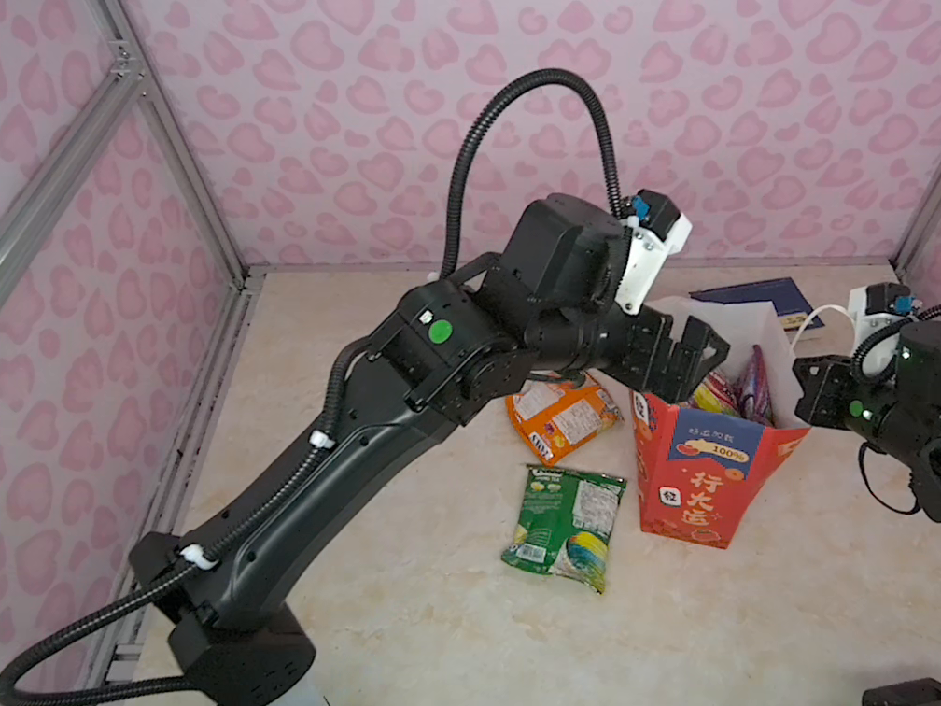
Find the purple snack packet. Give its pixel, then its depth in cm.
(753, 397), 84.3 cm
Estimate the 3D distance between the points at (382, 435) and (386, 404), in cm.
1.8
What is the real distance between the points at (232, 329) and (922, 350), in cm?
102.0
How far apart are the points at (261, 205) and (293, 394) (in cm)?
33.2
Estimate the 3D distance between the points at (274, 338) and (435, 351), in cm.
79.4
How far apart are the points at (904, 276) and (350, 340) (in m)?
0.991
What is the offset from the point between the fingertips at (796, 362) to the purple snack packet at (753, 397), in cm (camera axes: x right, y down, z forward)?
-2.3, 4.6, 7.8
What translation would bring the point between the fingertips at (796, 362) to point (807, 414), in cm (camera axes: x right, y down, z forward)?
-2.7, 4.4, -9.8
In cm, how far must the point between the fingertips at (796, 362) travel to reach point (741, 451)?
11.5
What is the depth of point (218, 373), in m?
1.112
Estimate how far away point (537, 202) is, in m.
0.449
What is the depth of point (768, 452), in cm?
74.2
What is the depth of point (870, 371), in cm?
65.3
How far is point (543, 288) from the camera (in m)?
0.452
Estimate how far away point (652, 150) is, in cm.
109.9
